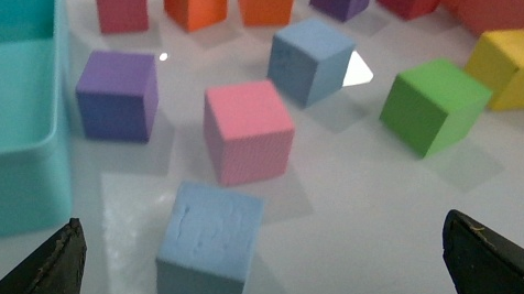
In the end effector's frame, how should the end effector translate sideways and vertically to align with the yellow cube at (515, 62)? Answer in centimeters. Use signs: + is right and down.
[+28.9, +9.2]
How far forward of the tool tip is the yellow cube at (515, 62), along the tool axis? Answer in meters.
0.320
